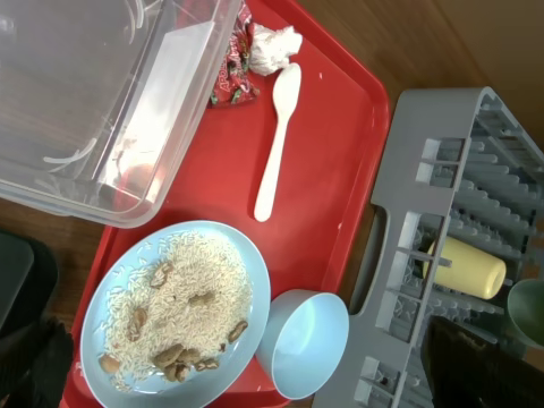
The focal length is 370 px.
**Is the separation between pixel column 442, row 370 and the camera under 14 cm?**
yep

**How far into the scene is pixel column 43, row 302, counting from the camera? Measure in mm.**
The depth is 253 mm.

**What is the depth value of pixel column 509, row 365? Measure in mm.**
70 mm from the camera.

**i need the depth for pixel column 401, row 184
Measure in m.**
0.482 m.

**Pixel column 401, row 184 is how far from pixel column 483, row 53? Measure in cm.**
My estimate is 32.4 cm.

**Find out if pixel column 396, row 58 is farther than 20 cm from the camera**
yep

